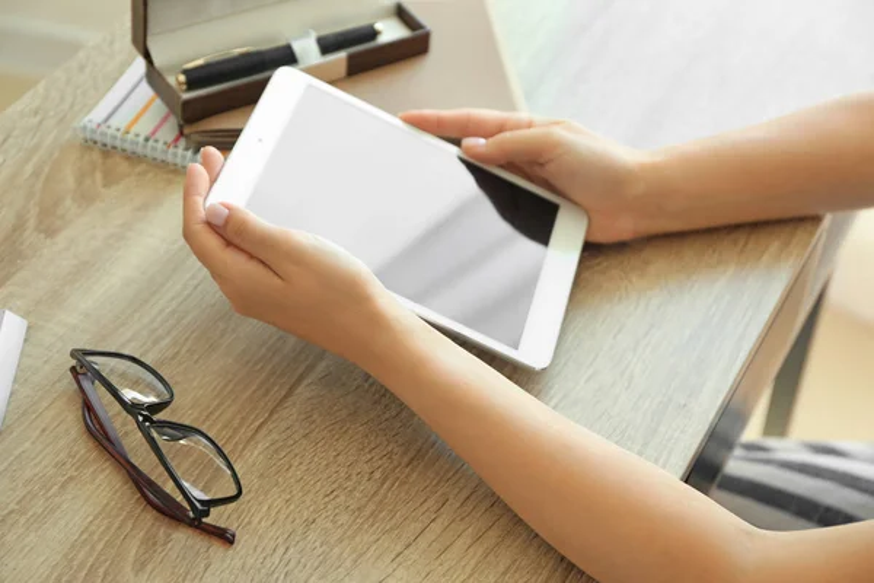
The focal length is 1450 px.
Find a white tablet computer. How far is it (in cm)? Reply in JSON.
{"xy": [411, 213], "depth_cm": 78.6}
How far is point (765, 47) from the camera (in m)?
0.938
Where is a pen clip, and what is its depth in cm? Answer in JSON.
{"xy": [217, 57], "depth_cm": 84.1}
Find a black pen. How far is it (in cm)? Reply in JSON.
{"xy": [265, 59], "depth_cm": 84.5}
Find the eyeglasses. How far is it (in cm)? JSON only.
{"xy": [160, 436], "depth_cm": 72.2}
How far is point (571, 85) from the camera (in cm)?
90.4
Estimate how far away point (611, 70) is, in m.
0.915
